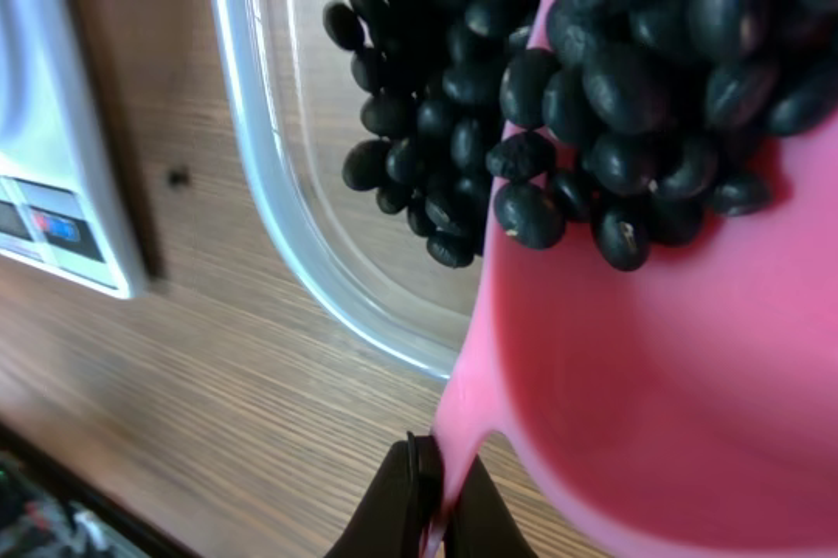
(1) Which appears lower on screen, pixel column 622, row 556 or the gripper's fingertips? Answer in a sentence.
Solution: In the shot, pixel column 622, row 556 appears lower than the gripper's fingertips.
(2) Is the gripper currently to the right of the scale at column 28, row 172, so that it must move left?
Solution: Yes
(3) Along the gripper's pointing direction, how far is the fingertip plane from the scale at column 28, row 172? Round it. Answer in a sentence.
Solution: The approach depth from the fingertips to the scale at column 28, row 172 is about 17cm.
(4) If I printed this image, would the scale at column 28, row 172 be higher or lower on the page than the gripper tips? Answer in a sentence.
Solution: The scale at column 28, row 172 is higher in the image.
